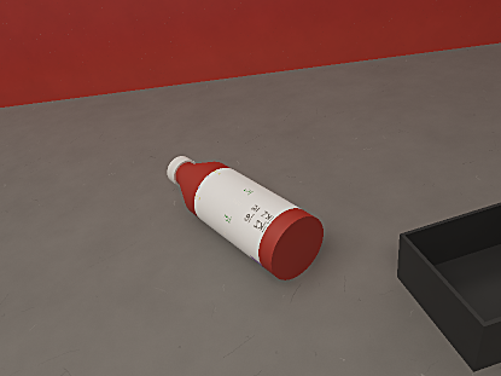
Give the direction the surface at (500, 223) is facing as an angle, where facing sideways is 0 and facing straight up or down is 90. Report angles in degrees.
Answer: 0 deg
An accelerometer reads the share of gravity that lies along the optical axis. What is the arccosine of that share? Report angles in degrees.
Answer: 55 deg
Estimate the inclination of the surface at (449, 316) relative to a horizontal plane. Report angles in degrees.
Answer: 90 deg
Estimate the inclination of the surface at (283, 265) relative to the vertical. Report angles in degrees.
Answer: 0 deg
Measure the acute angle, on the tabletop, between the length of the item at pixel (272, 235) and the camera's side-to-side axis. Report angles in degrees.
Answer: 50 deg
